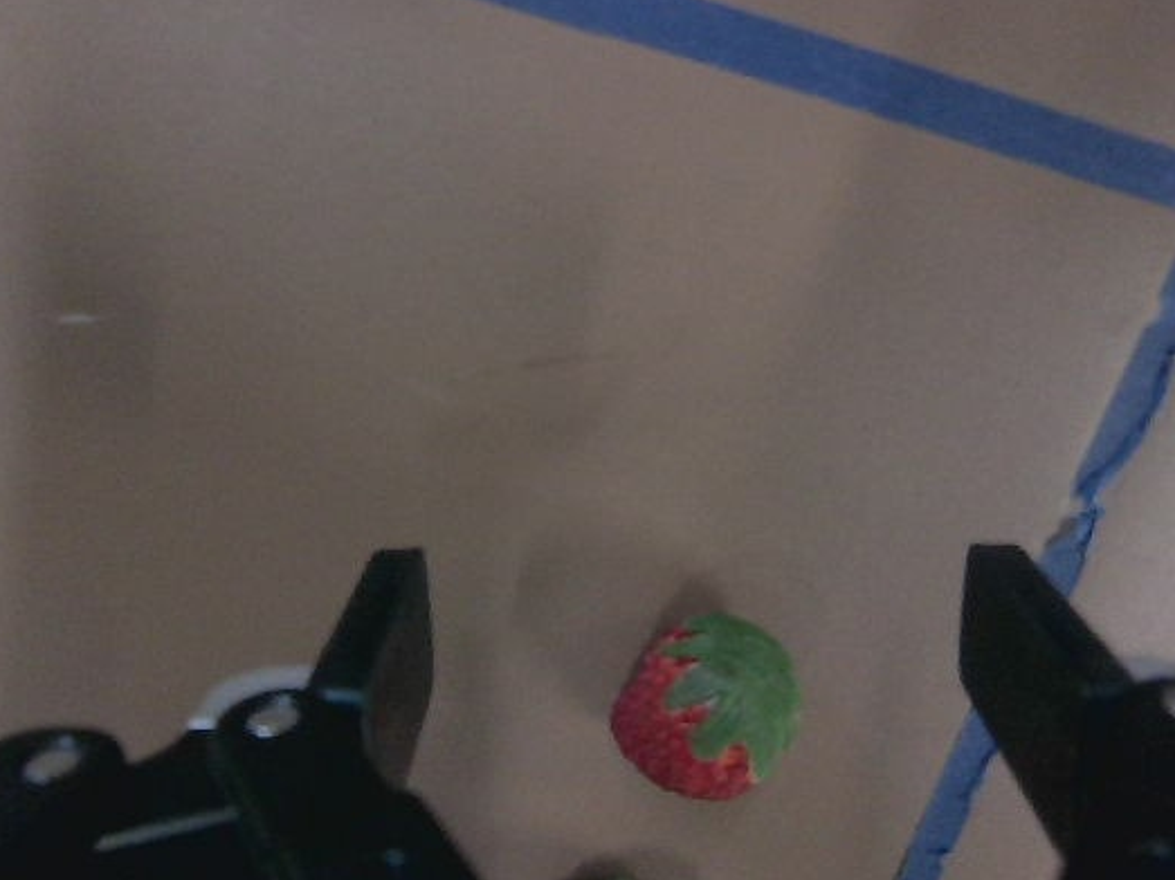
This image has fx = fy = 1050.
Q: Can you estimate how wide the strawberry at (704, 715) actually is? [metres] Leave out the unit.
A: 0.030
